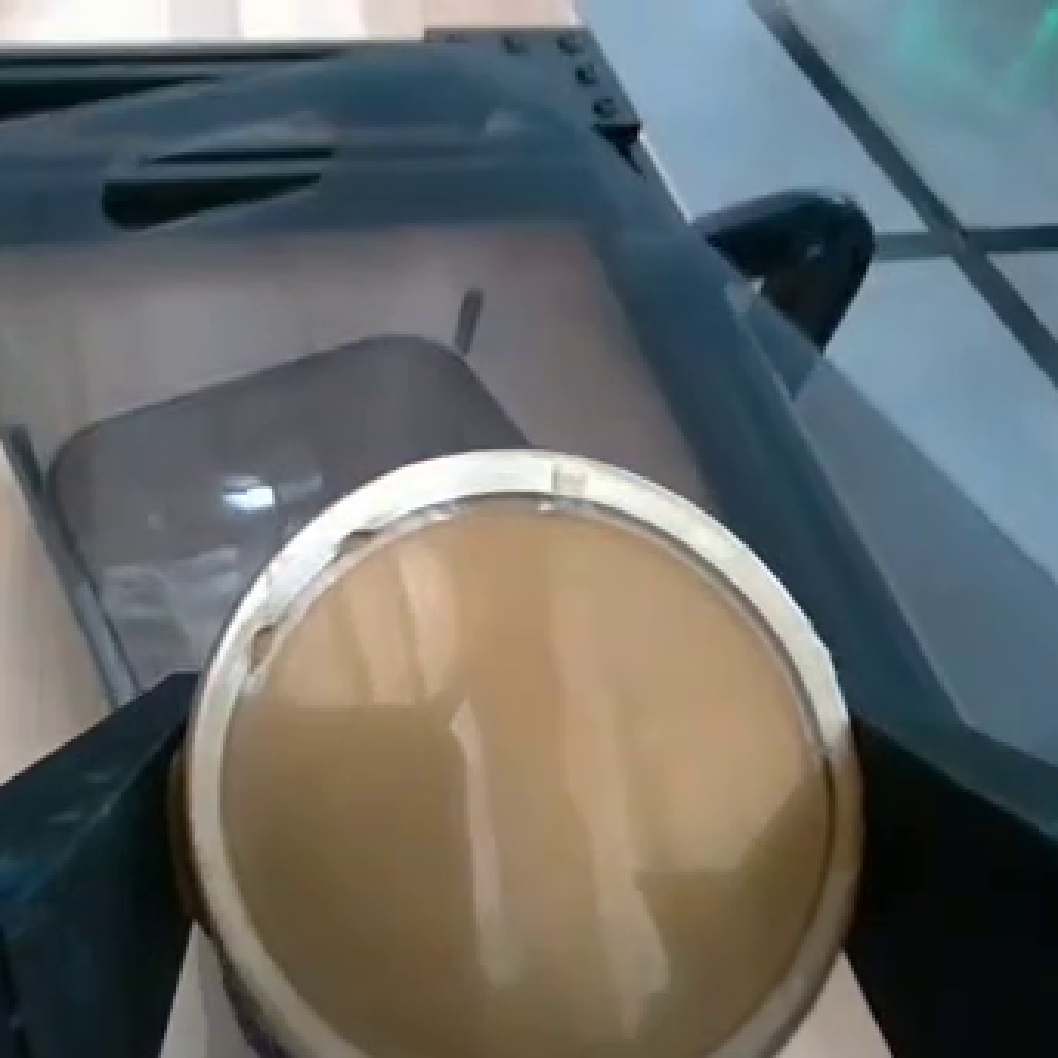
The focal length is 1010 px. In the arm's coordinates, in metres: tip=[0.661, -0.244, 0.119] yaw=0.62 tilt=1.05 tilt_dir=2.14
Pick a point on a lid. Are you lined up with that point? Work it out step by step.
Lid: pixel (524, 768)
Where the gripper would land if lowered straight down: (496, 730)
Error right in the picture ≈ -0.002 m
Error up in the picture ≈ -0.015 m
Picture right, in the arm's axes = (cos(yaw), sin(yaw)) = (cos(0.62), sin(0.62)) = (0.814, 0.581)
Picture up, in the arm's axes = (-sin(yaw), cos(yaw)) = (-0.581, 0.814)
Move = error right × picture right + error up × picture up = -0.002 × (0.814, 0.581) + (-0.015) × (-0.581, 0.814) = (0.007, -0.013) m
Target = tip + move = (0.661, -0.244) + (0.007, -0.013) = (0.668, -0.257) m
Length of the move = √(0.007² + (-0.013)²) = 0.015 m
Lined up (within 0.02 m)? 0.015 < 0.02, so yes
